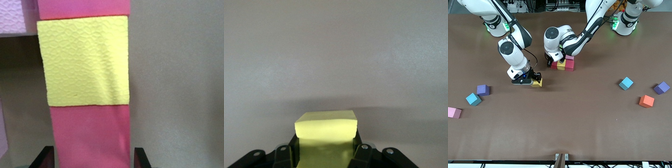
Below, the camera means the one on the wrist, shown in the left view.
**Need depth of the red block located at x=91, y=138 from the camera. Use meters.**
About 0.142 m

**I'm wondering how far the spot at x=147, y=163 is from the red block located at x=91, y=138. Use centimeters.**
About 4.5 cm

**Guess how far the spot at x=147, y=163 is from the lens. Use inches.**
About 5.1 in

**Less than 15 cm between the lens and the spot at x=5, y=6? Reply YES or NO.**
YES

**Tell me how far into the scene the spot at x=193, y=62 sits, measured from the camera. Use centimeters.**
About 18.4 cm

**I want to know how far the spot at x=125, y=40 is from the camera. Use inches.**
About 4.8 in

